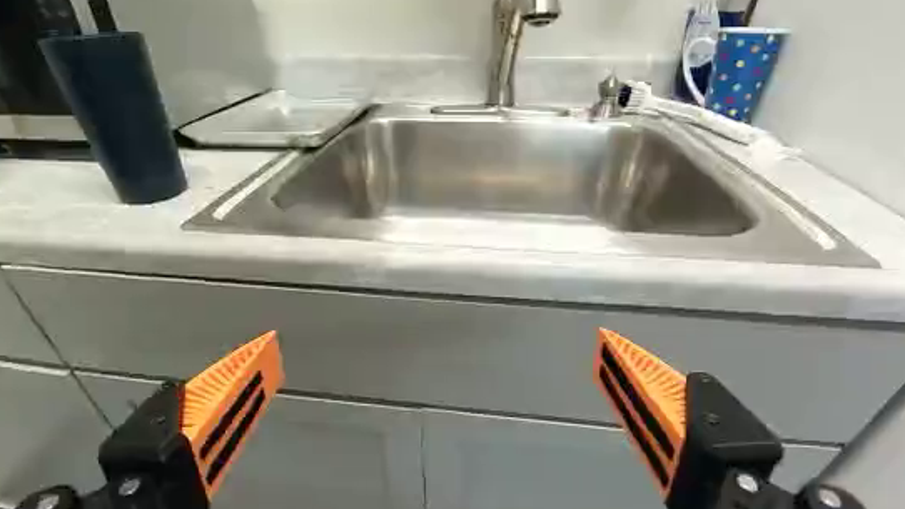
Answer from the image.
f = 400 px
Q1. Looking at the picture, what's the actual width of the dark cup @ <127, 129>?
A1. 81 mm.

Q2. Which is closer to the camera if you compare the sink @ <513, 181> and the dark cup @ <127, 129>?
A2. The dark cup.

